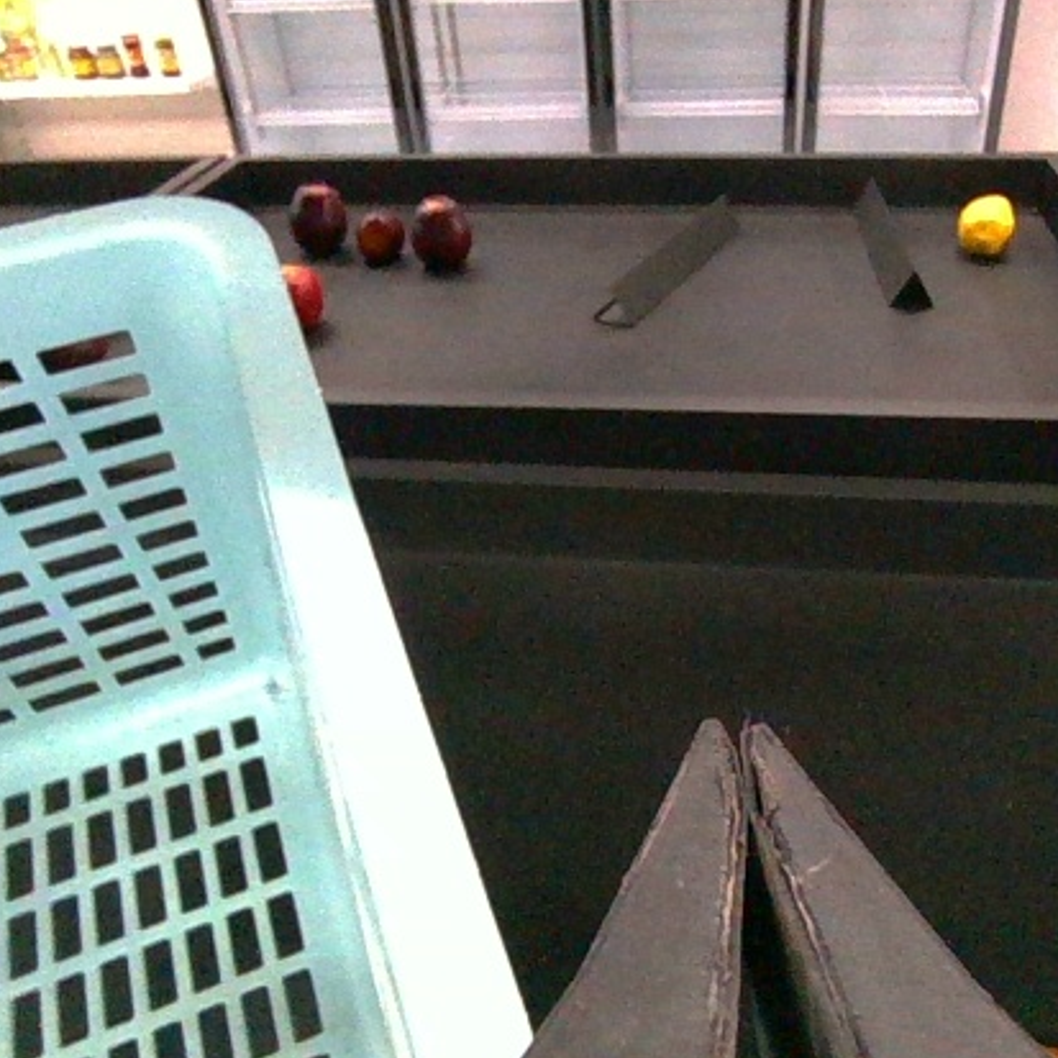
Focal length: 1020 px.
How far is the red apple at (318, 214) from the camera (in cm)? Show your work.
True size ≈ 9.5 cm
Edge pixels: (318, 183), (318, 257)
Size in pixels = 257 - 183 = 74 px
Distance from the camera = focal length · true size / size in pixels = 1020 · 9.5 / 74 = 130.9 cm
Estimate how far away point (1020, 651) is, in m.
0.722
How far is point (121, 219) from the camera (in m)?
0.285
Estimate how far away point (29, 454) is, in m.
0.307
